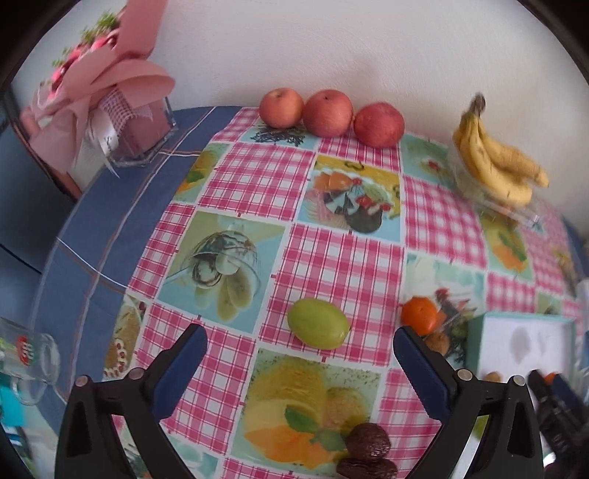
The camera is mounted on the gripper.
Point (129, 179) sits 29.1 centimetres from the camera.
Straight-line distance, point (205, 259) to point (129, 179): 24.6 centimetres.
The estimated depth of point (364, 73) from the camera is 26.2 centimetres.
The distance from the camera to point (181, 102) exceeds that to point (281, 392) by 19.6 centimetres.
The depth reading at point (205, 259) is 22.6 centimetres.
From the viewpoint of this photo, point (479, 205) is 25.7 centimetres away.
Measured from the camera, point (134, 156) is 29.1 centimetres away.
